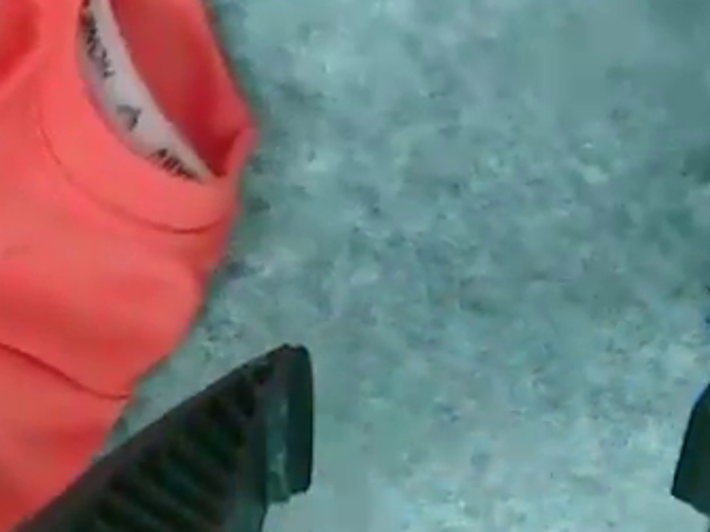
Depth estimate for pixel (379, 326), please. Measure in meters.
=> 0.231 meters
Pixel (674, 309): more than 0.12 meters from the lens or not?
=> Yes
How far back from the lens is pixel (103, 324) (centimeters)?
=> 22.8 centimeters
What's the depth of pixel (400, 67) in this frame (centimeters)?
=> 20.2 centimeters
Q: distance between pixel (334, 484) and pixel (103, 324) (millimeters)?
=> 72 millimeters
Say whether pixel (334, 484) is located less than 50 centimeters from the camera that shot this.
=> Yes
